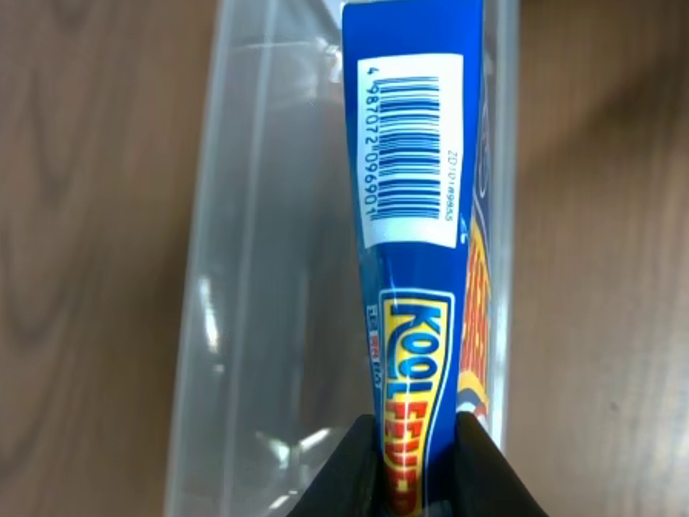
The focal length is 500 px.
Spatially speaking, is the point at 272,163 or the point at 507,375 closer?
the point at 507,375

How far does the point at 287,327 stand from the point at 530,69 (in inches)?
8.38

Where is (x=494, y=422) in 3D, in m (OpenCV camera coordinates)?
(0.082, 0.090, 0.263)

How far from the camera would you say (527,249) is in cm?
27.1

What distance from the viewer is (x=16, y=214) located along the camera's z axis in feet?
1.346

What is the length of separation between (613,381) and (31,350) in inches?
15.25

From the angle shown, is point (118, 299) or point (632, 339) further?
point (118, 299)

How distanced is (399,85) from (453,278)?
34mm

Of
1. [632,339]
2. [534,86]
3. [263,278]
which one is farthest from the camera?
[263,278]

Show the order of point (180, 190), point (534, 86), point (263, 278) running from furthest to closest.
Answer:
point (180, 190)
point (263, 278)
point (534, 86)

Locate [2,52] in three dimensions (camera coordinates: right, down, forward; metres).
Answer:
(-0.276, -0.168, 0.441)

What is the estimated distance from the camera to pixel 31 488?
0.362m

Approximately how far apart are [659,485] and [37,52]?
0.526m

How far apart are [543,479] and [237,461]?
0.181 metres

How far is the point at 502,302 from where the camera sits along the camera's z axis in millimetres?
271

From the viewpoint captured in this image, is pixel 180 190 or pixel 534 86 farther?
pixel 180 190

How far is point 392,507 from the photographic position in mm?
79

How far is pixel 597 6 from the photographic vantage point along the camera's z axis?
0.275 metres

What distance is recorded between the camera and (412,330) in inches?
3.15

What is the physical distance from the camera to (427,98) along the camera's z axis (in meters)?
0.082

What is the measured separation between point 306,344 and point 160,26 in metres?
0.264

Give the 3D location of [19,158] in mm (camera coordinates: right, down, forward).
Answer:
(-249, -77, 417)

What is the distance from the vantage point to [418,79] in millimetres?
82
